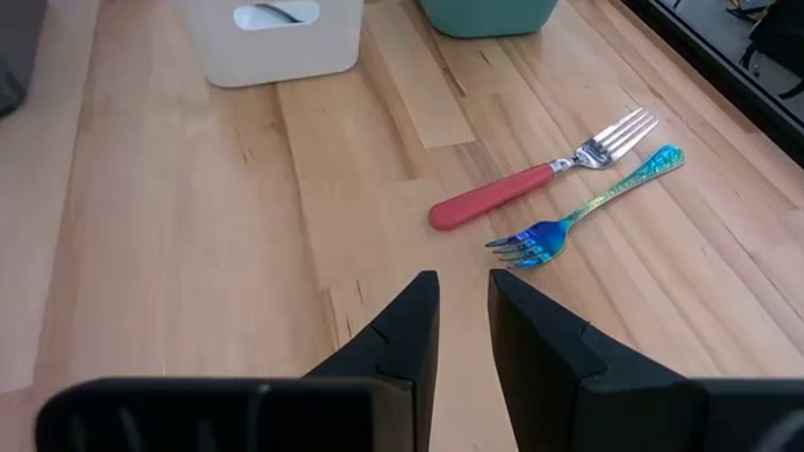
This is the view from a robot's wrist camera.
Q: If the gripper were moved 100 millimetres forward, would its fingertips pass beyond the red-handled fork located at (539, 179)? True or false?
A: False
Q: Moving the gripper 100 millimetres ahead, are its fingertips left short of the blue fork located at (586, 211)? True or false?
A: True
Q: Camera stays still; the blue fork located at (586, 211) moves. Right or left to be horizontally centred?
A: Left
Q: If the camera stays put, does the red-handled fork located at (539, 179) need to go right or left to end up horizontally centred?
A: Left
